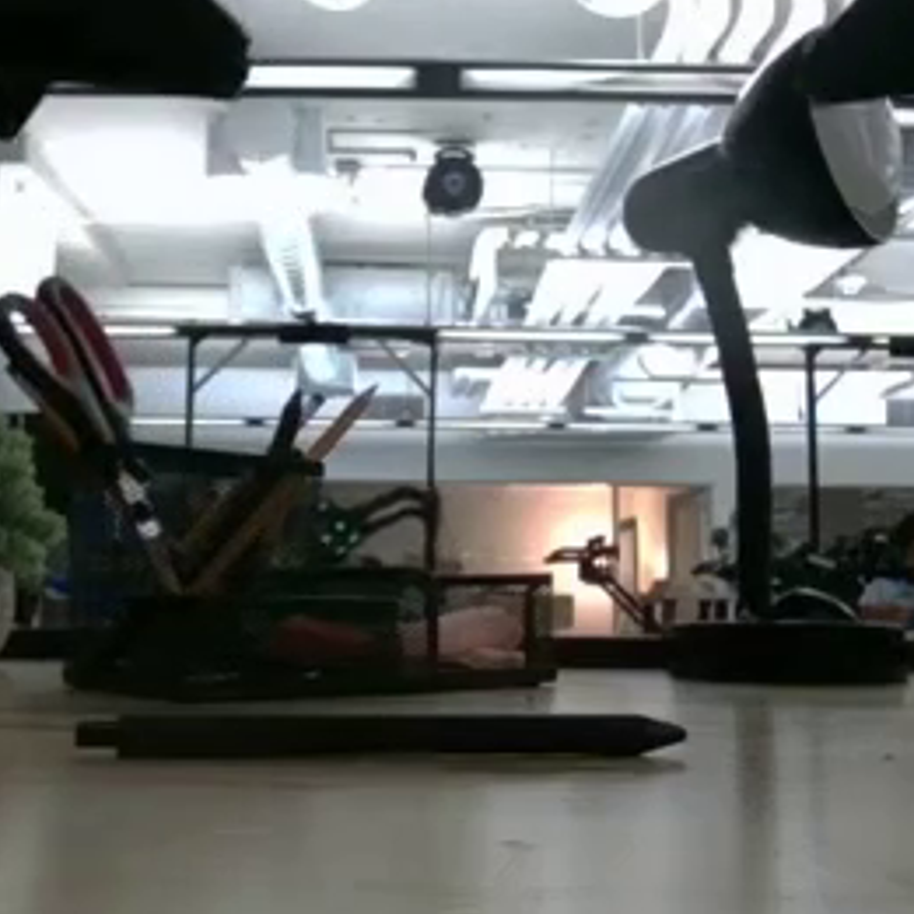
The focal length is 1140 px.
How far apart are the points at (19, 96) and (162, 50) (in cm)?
11.7
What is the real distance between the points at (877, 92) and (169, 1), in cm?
20.5
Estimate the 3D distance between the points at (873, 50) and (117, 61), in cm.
21.1
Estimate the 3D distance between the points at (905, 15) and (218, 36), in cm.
19.2
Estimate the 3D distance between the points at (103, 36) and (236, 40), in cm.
3.3
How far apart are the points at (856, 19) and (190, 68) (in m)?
0.191
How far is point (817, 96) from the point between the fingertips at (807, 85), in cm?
0.5
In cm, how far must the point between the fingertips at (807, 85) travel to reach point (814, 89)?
0.5
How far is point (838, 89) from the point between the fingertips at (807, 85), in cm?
0.9
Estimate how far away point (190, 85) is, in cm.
30.8
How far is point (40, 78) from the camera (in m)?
0.320
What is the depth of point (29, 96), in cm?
38.4
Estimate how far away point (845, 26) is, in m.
0.331
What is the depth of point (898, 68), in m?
0.331
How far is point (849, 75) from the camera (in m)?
0.329
